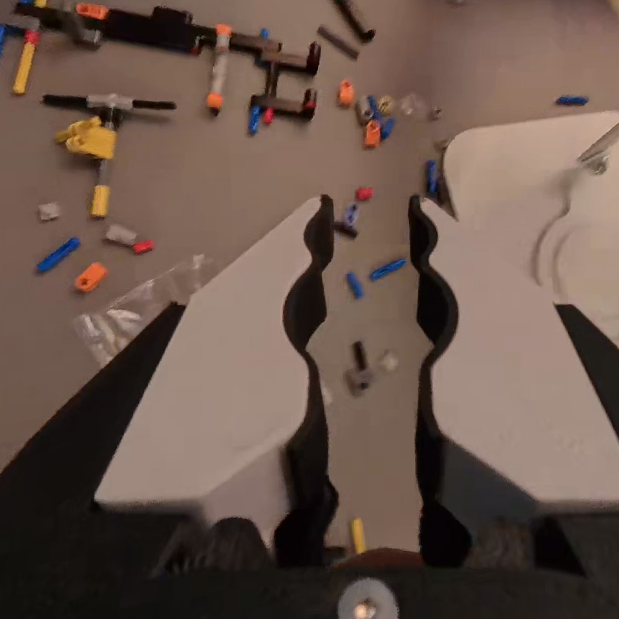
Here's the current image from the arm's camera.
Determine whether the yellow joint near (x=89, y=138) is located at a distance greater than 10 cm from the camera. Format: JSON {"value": true}
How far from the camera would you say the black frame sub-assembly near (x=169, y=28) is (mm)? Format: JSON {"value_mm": 313}
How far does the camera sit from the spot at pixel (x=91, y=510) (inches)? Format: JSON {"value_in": 2.7}
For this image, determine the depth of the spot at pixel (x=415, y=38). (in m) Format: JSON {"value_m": 0.339}
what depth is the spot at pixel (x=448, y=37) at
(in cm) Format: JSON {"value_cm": 34.1}
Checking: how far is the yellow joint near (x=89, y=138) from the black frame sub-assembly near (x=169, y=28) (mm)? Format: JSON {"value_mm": 88}
